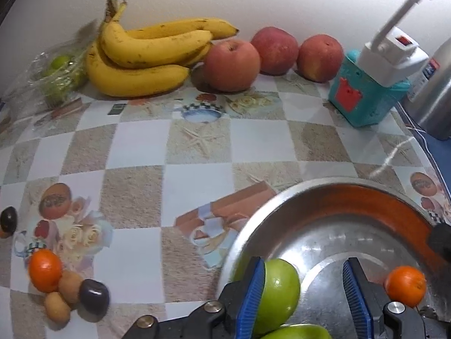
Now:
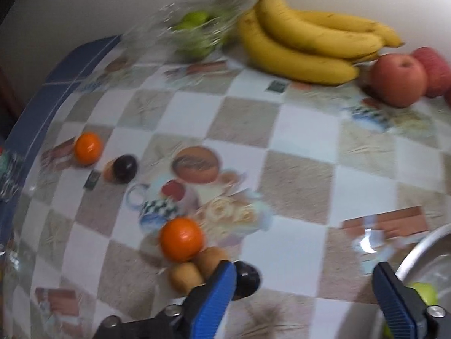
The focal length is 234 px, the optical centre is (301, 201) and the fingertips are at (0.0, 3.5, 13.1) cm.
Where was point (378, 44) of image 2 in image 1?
[204, 38]
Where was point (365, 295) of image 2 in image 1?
[214, 291]
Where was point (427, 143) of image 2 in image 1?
[270, 117]
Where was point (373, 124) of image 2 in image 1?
[205, 116]
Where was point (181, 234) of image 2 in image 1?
[41, 265]
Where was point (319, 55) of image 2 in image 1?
[150, 66]
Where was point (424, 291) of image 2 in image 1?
[273, 270]
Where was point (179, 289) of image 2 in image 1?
[54, 320]
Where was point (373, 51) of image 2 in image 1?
[201, 46]
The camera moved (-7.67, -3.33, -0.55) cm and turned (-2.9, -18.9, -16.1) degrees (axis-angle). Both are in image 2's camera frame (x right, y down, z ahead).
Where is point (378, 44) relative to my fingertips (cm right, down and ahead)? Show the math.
In image 1: (204, 38)
Lens distortion: too large to triangulate
Depth ≈ 22.8 cm
Right of the camera ≈ 9.4 cm
Down from the camera ≈ -19.2 cm
From the fingertips = (right, down, depth) − fingertips = (9.4, -19.2, 22.8) − (0.0, 3.5, 13.1) = (9.4, -22.7, 9.7) cm
If I closed now, would that point be between the fingertips? no
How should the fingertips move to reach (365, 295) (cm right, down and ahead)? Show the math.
In image 1: (214, 291)
Lens distortion: too large to triangulate
Depth ≈ 18.0 cm
Right of the camera ≈ 5.4 cm
Down from the camera ≈ 7.9 cm
From the fingertips = (right, down, depth) − fingertips = (5.4, 7.9, 18.0) − (0.0, 3.5, 13.1) = (5.4, 4.4, 4.9) cm
If I closed now, would that point be between the fingertips? no
